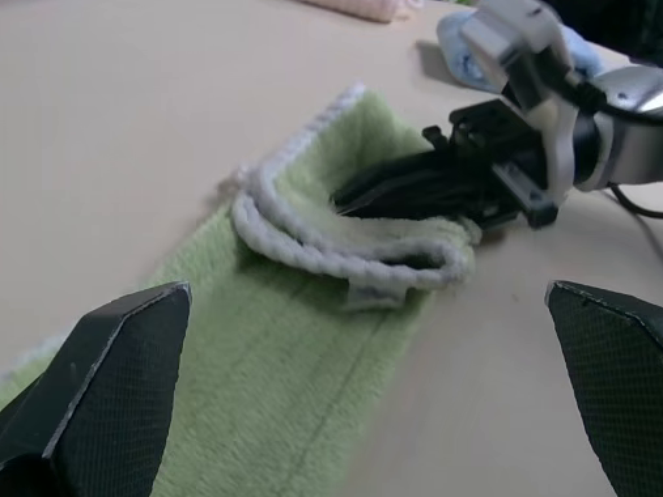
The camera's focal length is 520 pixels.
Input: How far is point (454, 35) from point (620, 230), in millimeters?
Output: about 264 mm
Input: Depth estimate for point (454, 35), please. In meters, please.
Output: about 0.491 m
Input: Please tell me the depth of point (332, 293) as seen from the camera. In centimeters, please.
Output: about 21.6 cm
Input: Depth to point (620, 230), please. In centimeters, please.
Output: about 32.0 cm
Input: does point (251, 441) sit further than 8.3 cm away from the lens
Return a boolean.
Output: true
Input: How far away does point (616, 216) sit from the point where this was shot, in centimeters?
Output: about 33.4 cm
